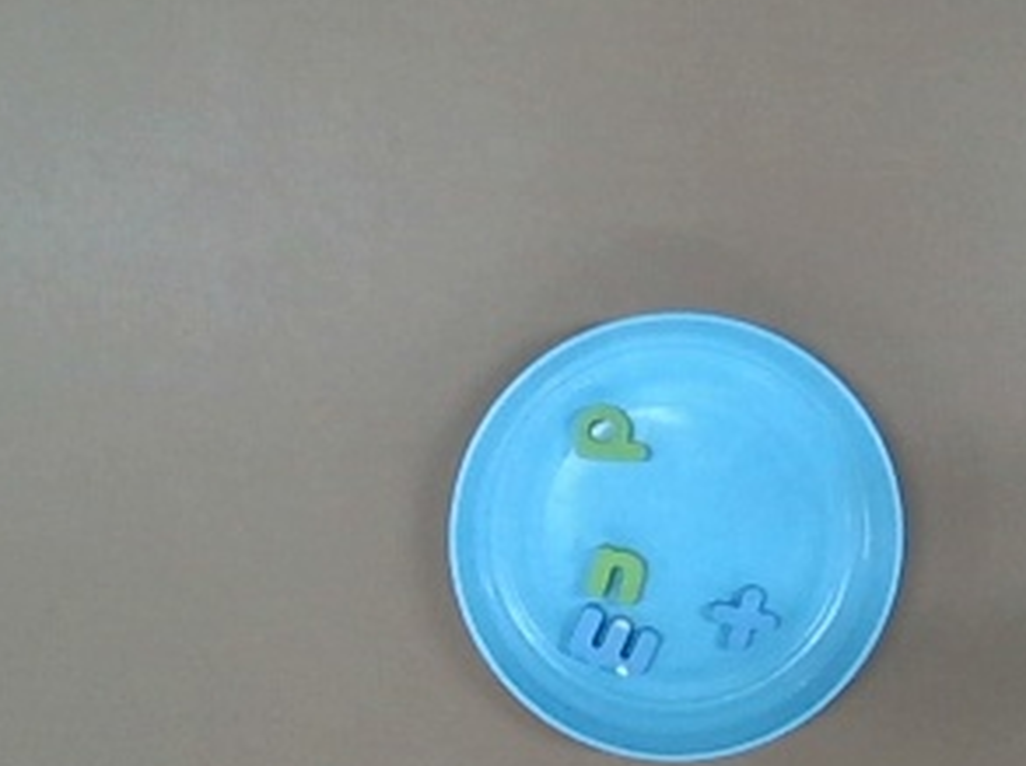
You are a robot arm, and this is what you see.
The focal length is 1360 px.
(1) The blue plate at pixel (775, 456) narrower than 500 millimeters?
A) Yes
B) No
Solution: A
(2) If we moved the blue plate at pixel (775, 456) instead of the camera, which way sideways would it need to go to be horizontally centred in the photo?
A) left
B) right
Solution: A
